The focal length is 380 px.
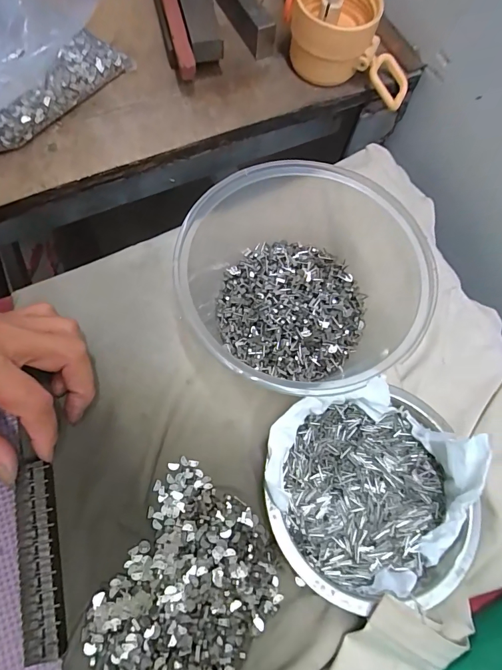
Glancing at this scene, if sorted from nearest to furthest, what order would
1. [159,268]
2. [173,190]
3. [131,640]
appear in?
[131,640]
[159,268]
[173,190]

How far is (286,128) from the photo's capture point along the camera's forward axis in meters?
0.319

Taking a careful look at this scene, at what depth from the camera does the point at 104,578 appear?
0.698 feet

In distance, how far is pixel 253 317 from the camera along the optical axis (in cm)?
26.1

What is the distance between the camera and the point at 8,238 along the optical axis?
30.8 cm

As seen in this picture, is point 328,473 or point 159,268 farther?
point 159,268

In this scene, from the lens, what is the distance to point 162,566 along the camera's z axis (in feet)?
0.705

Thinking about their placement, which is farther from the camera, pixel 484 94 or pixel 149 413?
pixel 484 94

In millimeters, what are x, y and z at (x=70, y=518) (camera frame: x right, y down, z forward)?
(-106, 108, 225)

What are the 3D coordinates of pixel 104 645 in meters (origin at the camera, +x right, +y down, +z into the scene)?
(-0.077, 0.163, 0.201)

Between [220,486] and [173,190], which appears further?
[173,190]

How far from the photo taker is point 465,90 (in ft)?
0.985

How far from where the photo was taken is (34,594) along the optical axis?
0.664ft

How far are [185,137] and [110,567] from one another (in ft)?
0.952

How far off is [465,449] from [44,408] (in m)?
0.233

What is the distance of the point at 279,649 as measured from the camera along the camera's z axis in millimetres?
203

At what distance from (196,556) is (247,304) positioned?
157 millimetres

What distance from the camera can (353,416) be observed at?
241mm

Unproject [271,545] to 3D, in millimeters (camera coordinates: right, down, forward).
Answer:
(12, 123, 222)

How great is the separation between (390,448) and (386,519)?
4.1 cm

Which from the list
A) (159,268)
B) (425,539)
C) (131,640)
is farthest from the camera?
(159,268)

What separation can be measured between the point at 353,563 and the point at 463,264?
327mm

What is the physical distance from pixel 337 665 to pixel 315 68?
388 millimetres
